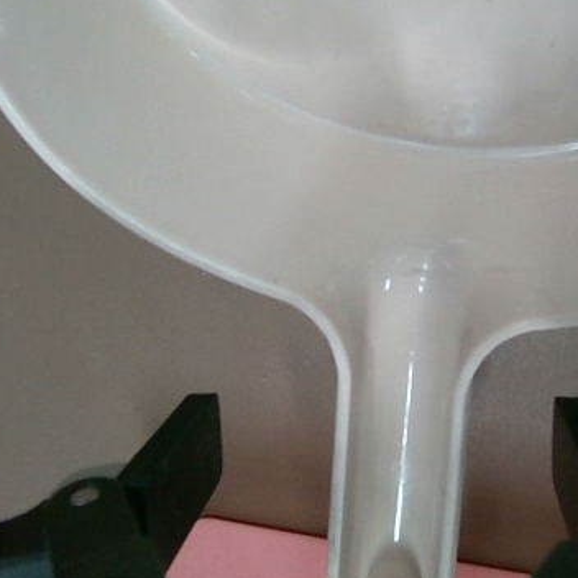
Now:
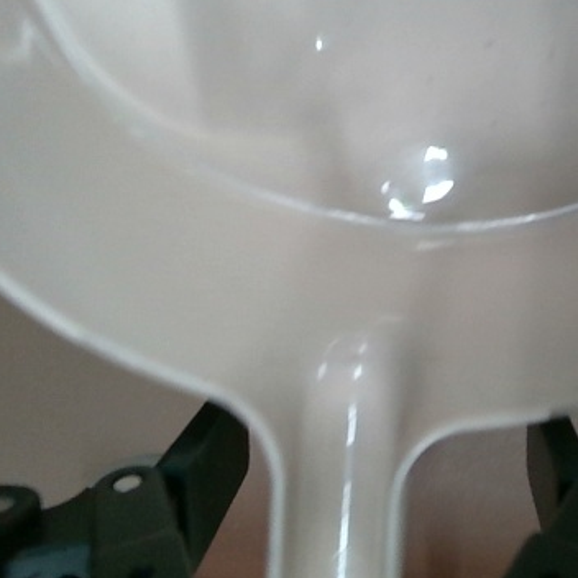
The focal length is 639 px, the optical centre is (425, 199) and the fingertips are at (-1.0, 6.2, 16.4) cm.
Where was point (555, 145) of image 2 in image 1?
out of view
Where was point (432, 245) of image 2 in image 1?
[486, 168]
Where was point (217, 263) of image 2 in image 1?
[278, 179]
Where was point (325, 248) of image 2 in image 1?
[383, 170]
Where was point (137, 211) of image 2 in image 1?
[199, 127]
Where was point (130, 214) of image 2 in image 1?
[193, 129]
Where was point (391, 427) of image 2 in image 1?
[454, 334]
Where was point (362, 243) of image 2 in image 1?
[418, 166]
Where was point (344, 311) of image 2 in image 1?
[403, 227]
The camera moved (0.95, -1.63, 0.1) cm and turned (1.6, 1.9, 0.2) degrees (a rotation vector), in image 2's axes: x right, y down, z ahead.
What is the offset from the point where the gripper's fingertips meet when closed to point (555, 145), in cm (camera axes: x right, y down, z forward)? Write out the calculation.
Same point in image 1: out of view, so can't triangulate
Depth ≈ 16.9 cm
Right of the camera = (x - centre x) · depth / focal length = (555 - 425) · 16.9 / 639 = 3.4 cm
Down from the camera = (y - centre y) · depth / focal length = (145 - 199) · 16.9 / 639 = -1.4 cm
Offset = (right, down, depth) - fingertips = (3.4, -1.4, 16.9) - (-1.0, 6.2, 16.4) = (4.4, -7.6, 0.5) cm
Between the fingers? no
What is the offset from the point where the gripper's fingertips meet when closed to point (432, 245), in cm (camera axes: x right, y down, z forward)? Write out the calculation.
Same point in image 1: (486, 168)
Lens distortion: small
Without the rotation = (486, 168) rotated by (-1.6, -1.9, -0.2) degrees = (465, 186)
Parallax in y = 186 - 245 = -59 px
Pixels from centre = 186 - 199 = -13 px
Depth = (focal length · move down - pixels from centre · move ahead) / parallax = (639 · (-1.63) - (-13) · 0.1) / (-59) = (-1041.57 - (-1.3)) / (-59) = -1040.27 / (-59) = 17.6 cm
Right of the camera = (x - centre x) · depth / focal length = (432 - 425) · 17.6 / 639 = 0.2 cm
Down from the camera = (y - centre y) · depth / focal length = (245 - 199) · 17.6 / 639 = 1.3 cm
Offset = (right, down, depth) - fingertips = (0.2, 1.3, 17.6) - (-1.0, 6.2, 16.4) = (1.2, -4.9, 1.2) cm
Between the fingers? no
